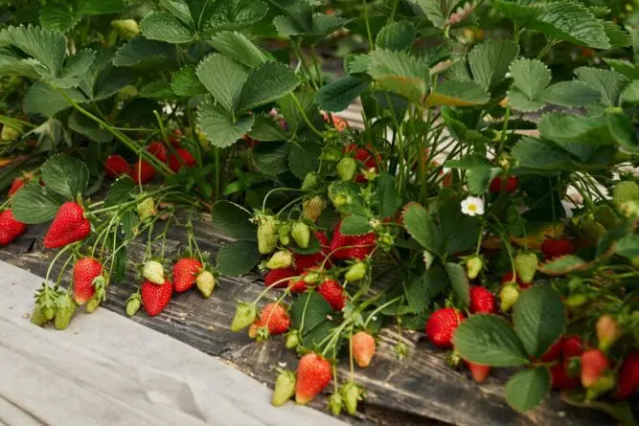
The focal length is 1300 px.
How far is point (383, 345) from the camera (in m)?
1.055
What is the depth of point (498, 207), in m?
1.076
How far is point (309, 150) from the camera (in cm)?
117.8
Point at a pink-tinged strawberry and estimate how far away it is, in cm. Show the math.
Position in the image: (311, 377)
Opposite edges: (301, 403), (320, 355)
Apparent size = sqrt((320 - 301)^2 + (403 - 355)^2) = 52 px
Real size ≈ 4.0 cm
Distance from the camera = focal length * real size / apparent size = 1300 * 4.0 / 52 = 100.0 cm
